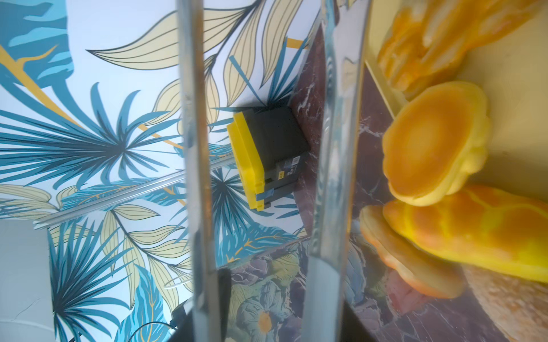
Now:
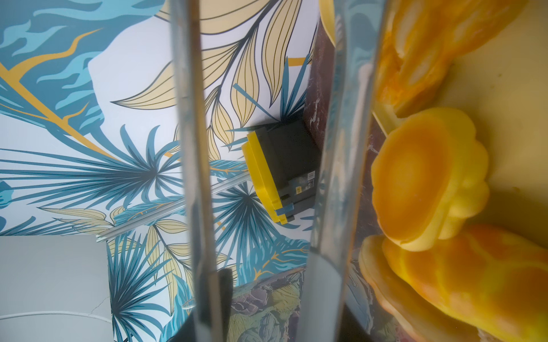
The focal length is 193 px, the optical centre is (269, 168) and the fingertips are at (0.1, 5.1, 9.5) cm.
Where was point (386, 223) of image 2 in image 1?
[398, 184]
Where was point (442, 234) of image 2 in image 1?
[451, 188]
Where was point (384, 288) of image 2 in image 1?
[387, 244]
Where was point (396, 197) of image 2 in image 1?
[410, 160]
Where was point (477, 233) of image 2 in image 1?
[474, 189]
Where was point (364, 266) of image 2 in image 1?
[367, 228]
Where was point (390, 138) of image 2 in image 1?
[407, 108]
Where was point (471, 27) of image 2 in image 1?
[501, 18]
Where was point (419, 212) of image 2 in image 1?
[435, 169]
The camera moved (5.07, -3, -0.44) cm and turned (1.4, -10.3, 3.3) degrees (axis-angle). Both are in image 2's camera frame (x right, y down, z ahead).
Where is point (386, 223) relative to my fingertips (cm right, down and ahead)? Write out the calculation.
Match in image 1: (398, 184)
Lens distortion: small
Corrected for the turn = (398, 184) rotated by (-1.4, 10.3, -3.3) degrees = (457, 182)
Parallax in x = 457 - 386 = 71 px
Pixels from centre = 457 - 269 = 188 px
Depth = (focal length × move right - pixels from centre × move ahead) / parallax = (193 × 5.07 - 188 × (-0.44)) / 71 = (978.51 - (-82.72)) / 71 = 1061.23 / 71 = 14.9 cm
Right of the camera ≈ 9.1 cm
Down from the camera ≈ 4.0 cm
From the fingertips = (right, down, depth) - fingertips = (9.1, 4.0, 14.9) - (0.1, 5.1, 9.5) = (9.0, -1.1, 5.4) cm
Between the fingers? no
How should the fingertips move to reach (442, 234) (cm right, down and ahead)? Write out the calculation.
Match in image 1: (451, 188)
Lens distortion: small
Corrected for the turn = (451, 188) rotated by (-1.4, 10.3, -3.3) degrees = (533, 184)
Parallax in x = 533 - 442 = 91 px
Pixels from centre = 533 - 269 = 264 px
Depth = (focal length × move right - pixels from centre × move ahead) / parallax = (193 × 5.07 - 264 × (-0.44)) / 91 = (978.51 - (-116.16)) / 91 = 1094.67 / 91 = 12.0 cm
Right of the camera ≈ 10.8 cm
Down from the camera ≈ 3.9 cm
From the fingertips = (right, down, depth) - fingertips = (10.8, 3.9, 12.0) - (0.1, 5.1, 9.5) = (10.7, -1.2, 2.5) cm
Between the fingers? no
